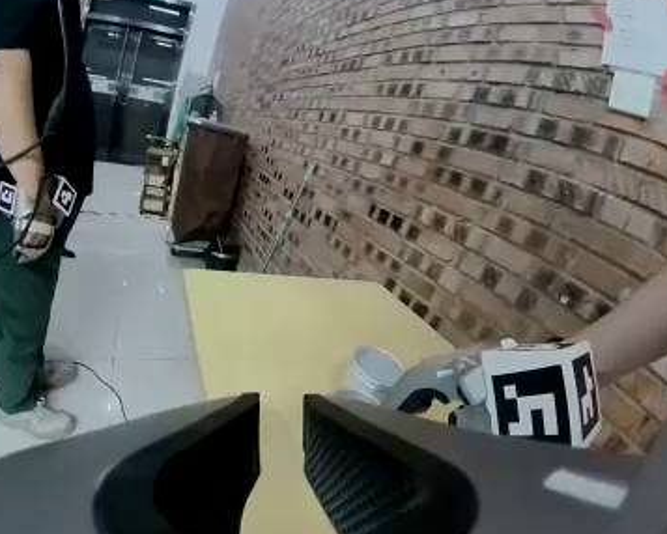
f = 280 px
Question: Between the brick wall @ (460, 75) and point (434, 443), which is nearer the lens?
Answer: point (434, 443)

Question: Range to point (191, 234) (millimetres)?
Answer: about 1896 millimetres

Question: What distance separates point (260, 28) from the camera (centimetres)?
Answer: about 205.7 centimetres

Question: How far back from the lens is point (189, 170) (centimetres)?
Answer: about 167.0 centimetres

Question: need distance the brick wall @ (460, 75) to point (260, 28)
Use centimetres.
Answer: about 234.1 centimetres

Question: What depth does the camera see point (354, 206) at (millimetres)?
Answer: about 1053 millimetres

